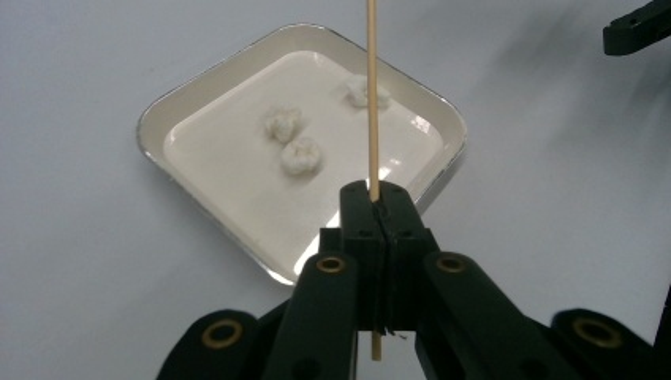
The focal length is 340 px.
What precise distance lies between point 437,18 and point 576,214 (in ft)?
0.64

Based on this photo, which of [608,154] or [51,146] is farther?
[608,154]

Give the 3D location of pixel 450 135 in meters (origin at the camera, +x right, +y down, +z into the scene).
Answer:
(0.072, -0.034, 0.215)

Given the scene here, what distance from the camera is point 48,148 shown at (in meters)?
0.20

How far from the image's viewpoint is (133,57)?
240 millimetres

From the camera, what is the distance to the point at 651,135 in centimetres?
24.1

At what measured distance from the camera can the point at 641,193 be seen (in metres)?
0.21

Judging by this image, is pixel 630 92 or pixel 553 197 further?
pixel 630 92

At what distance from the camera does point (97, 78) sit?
0.23m

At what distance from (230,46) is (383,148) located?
0.14m

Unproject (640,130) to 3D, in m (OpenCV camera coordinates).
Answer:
(0.217, -0.043, 0.243)

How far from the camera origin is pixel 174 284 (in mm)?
164

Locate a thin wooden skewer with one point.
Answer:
(372, 95)

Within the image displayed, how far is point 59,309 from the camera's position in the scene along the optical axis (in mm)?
154

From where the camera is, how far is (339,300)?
0.202 feet

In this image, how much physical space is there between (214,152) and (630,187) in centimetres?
26.0

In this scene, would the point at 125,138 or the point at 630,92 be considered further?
the point at 630,92

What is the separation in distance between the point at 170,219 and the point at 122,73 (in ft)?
0.40
